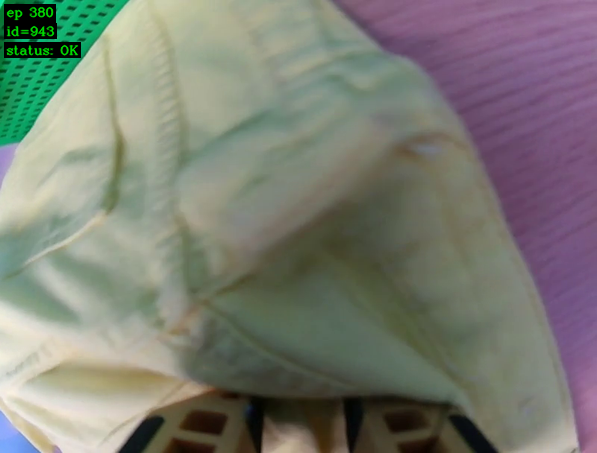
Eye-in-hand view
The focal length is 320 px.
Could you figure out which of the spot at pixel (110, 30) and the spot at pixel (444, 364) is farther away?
the spot at pixel (110, 30)
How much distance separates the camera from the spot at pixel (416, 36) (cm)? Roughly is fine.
8 cm
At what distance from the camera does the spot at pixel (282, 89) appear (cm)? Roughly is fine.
9 cm
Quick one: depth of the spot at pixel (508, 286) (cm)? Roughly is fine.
8 cm
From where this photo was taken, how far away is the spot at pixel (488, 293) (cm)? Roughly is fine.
8 cm
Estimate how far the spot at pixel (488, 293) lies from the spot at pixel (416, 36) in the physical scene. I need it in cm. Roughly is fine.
8 cm
